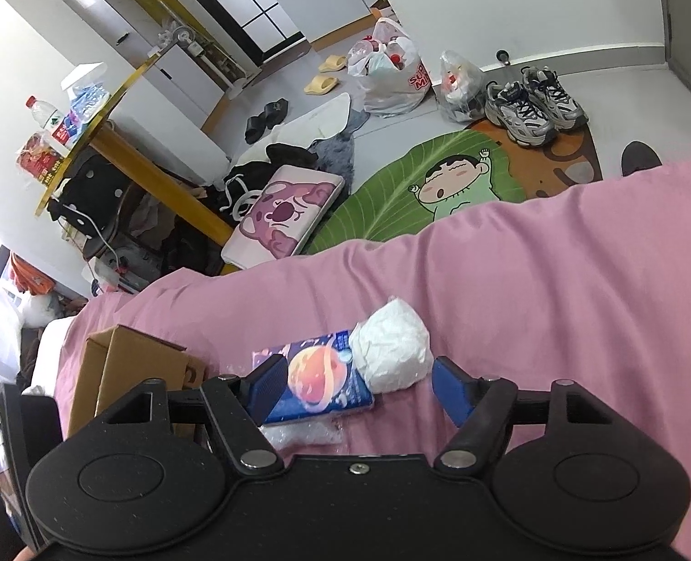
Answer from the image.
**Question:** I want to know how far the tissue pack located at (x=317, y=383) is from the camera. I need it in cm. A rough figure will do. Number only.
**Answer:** 19

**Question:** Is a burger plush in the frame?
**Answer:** No

